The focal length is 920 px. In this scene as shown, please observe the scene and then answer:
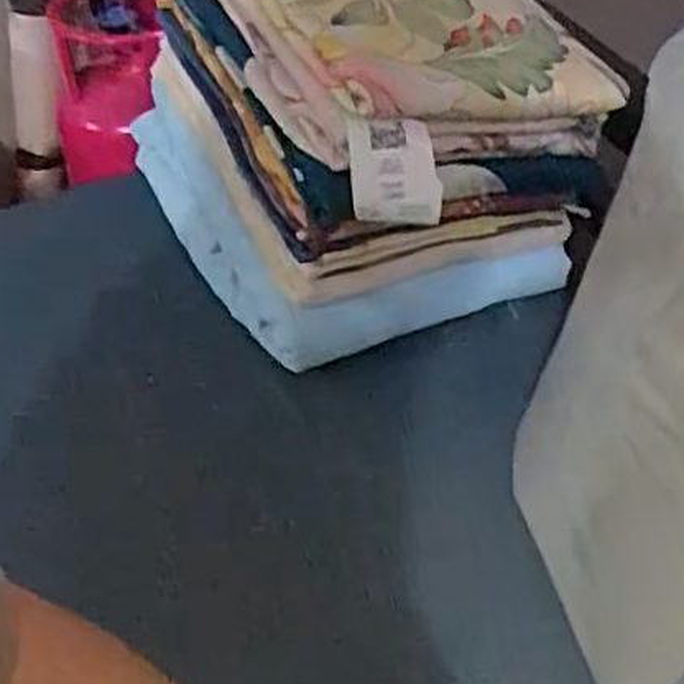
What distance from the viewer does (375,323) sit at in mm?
755

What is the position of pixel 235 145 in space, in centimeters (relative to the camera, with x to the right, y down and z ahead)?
(-9.0, -16.8, 78.8)

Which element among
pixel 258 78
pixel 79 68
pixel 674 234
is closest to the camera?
pixel 674 234

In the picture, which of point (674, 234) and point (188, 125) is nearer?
point (674, 234)

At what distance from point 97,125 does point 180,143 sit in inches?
38.63

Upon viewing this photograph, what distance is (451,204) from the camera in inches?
28.56

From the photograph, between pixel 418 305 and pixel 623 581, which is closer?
pixel 623 581

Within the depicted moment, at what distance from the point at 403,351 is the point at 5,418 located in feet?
1.208

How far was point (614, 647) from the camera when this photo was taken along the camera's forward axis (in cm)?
54.0

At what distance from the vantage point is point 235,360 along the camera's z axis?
820mm

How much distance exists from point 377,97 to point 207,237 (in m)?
0.252

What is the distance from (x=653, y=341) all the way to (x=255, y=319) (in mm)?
386

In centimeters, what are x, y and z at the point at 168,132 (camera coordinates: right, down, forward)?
(-16.4, -19.9, 87.7)

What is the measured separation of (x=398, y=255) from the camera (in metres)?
0.747

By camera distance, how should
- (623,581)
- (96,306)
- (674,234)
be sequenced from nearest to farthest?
(674,234) → (623,581) → (96,306)

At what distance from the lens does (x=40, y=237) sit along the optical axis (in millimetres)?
900

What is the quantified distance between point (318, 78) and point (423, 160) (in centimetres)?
10.4

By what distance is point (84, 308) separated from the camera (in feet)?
2.826

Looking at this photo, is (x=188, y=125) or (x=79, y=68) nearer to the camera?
(x=188, y=125)

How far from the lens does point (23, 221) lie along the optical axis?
0.916 metres

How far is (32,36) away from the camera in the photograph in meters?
1.667

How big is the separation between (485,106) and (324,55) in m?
0.122

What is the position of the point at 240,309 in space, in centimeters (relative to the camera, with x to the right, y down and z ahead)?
(-8.4, -2.7, 77.9)
